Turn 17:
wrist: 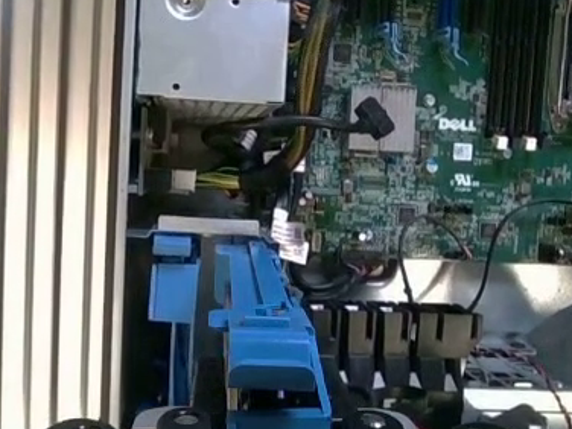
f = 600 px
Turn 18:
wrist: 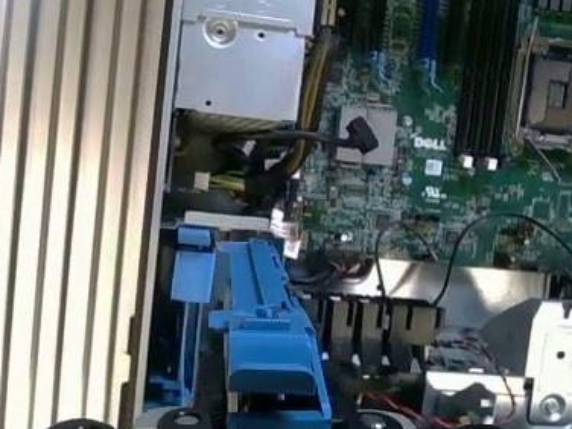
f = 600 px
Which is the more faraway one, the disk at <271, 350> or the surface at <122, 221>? It would be the surface at <122, 221>.
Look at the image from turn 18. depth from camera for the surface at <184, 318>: It's 34.0 cm away.
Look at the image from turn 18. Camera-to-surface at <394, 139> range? The camera is 47.9 cm from the surface at <394, 139>.
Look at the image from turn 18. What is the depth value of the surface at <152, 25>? It's 45.0 cm away.
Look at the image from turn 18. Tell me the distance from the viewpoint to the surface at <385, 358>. Somewhere near 40.9 cm.
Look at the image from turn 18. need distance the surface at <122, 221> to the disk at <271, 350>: Just about 35.7 cm.
